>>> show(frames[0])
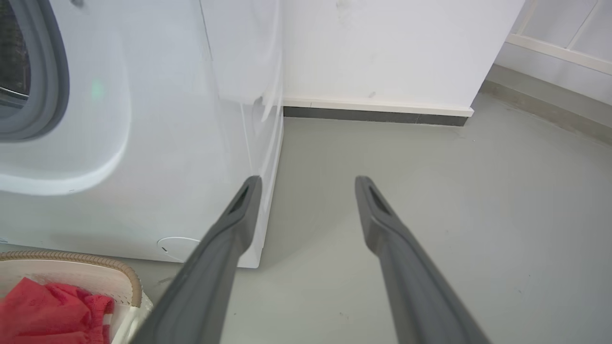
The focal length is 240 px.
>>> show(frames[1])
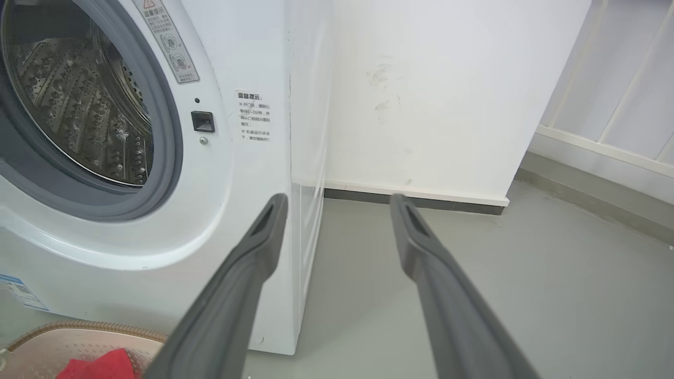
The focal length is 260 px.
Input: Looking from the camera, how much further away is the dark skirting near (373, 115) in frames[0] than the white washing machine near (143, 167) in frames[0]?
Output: 613 millimetres
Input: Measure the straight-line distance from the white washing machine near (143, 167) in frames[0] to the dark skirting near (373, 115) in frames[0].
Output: 779 millimetres
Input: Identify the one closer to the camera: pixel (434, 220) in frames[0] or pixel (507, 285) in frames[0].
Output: pixel (507, 285) in frames[0]
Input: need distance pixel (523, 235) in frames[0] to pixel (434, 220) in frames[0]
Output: 219 millimetres
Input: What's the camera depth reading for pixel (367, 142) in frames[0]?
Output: 807 millimetres
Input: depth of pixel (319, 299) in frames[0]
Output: 448 millimetres
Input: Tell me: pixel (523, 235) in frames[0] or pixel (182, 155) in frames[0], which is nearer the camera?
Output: pixel (182, 155) in frames[0]
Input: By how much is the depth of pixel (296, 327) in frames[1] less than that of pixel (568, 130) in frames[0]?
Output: 415 millimetres
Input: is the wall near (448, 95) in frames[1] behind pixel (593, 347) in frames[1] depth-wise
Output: yes
